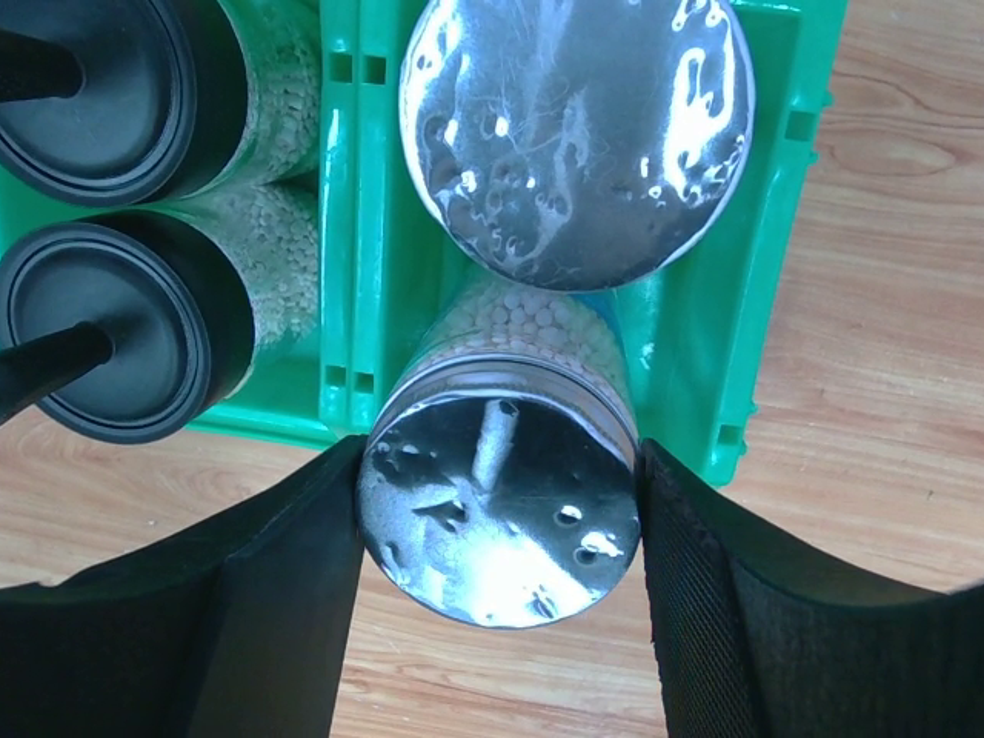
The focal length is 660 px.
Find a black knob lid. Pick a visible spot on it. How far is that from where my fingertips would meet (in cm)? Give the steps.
Where the fingertips would meet: at (501, 452), depth ≈ 14.9 cm
Black knob lid: at (9, 377), depth ≈ 13.9 cm
Ahead = object depth - fingertip depth = 13.9 - 14.9 = -1.0 cm
Right of the fingertips ≈ -10.4 cm
Down from the fingertips ≈ -1.7 cm
Straight-line distance = sqrt(ahead^2 + right^2 + down^2) = sqrt((-1.0)^2 + (-10.4)^2 + (-1.7)^2) = 10.6 cm
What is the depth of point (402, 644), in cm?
34.4
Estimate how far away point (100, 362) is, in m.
0.167
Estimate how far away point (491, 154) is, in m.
0.106
